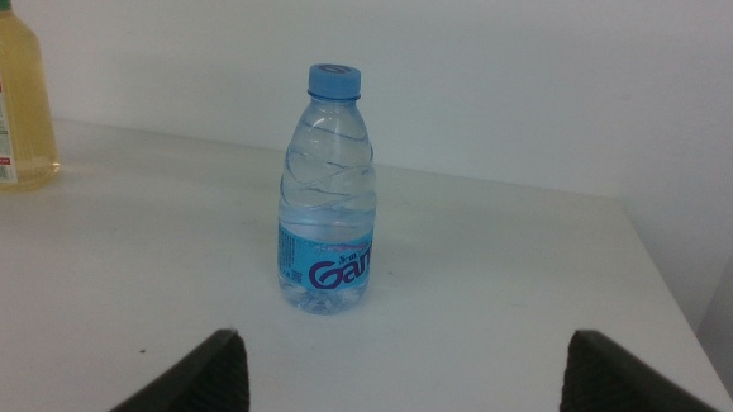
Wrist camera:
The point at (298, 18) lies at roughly 61 centimetres from the camera.
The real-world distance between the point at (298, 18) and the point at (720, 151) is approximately 48 centimetres.
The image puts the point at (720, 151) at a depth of 62 centimetres.
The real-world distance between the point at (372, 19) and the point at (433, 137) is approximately 14 centimetres.
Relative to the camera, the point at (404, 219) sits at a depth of 56 centimetres.
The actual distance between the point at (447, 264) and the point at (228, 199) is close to 22 centimetres.
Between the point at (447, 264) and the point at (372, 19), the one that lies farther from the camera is the point at (372, 19).
